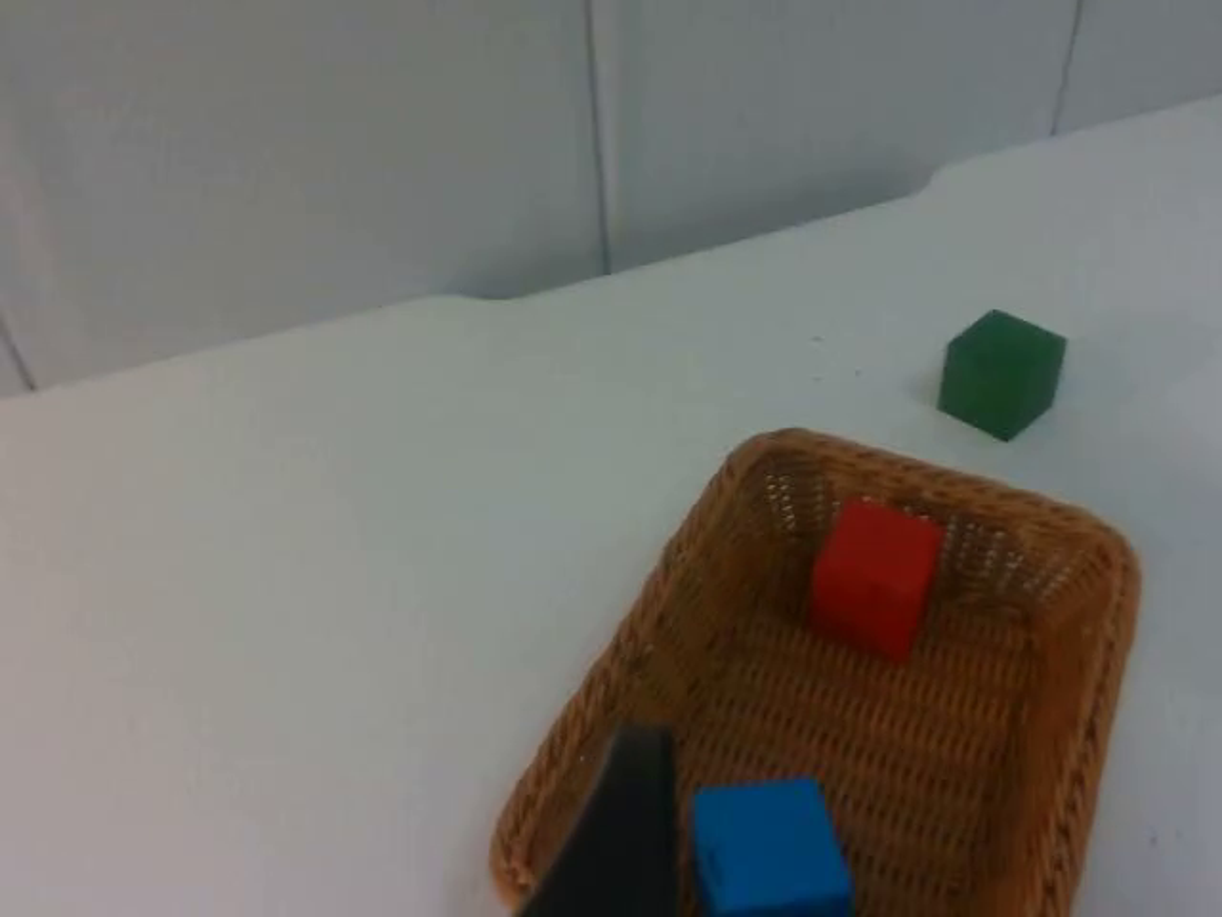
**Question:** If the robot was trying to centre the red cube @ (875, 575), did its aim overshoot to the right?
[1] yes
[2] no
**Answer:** 2

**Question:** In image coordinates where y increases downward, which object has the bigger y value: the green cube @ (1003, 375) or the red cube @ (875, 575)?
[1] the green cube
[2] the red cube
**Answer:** 2

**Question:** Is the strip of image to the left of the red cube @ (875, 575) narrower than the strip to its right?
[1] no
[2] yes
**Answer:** 1

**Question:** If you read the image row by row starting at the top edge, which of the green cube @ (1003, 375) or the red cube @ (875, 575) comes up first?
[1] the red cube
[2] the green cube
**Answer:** 2

